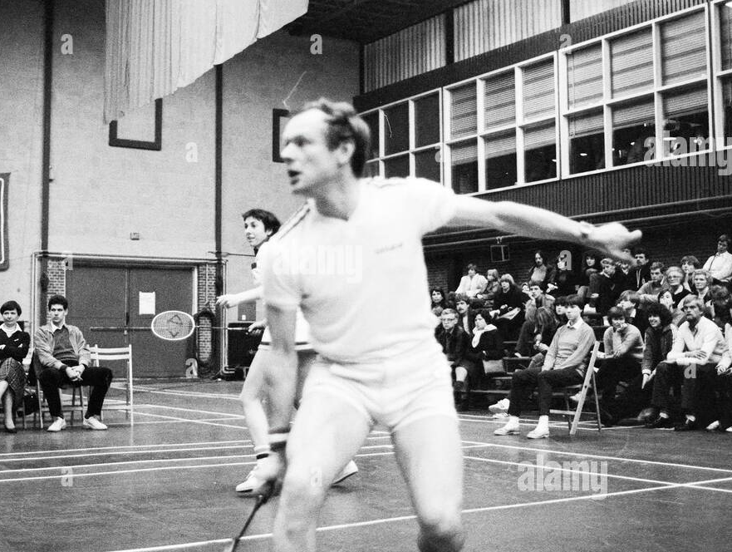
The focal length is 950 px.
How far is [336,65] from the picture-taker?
85.5 ft

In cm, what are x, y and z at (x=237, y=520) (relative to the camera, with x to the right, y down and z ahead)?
(-77, 147, 565)

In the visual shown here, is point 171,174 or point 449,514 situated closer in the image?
point 449,514

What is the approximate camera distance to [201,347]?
23.6m

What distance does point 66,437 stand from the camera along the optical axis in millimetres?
10280

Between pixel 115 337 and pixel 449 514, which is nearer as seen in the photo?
pixel 449 514

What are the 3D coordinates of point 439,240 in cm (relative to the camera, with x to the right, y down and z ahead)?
(169, -82, 2222)

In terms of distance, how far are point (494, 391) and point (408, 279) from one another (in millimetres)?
11679

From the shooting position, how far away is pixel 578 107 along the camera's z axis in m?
19.2

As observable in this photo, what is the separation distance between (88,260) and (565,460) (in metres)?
16.0

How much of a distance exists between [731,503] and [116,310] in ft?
60.4

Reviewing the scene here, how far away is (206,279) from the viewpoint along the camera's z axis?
23924 mm

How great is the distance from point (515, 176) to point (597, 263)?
480cm

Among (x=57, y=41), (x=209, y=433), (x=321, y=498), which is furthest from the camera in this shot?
(x=57, y=41)

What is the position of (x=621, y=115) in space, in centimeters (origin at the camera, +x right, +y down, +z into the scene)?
(486, -304, 1847)

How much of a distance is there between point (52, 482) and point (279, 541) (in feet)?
15.9

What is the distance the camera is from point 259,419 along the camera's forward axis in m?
6.31

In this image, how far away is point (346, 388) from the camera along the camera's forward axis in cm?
300

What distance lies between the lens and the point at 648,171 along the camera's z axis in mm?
17907

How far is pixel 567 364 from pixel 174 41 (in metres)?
9.02

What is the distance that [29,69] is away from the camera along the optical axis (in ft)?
70.6

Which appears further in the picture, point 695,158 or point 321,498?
point 695,158

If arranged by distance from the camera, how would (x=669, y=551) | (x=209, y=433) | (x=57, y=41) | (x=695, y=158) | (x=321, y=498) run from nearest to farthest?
1. (x=321, y=498)
2. (x=669, y=551)
3. (x=209, y=433)
4. (x=695, y=158)
5. (x=57, y=41)
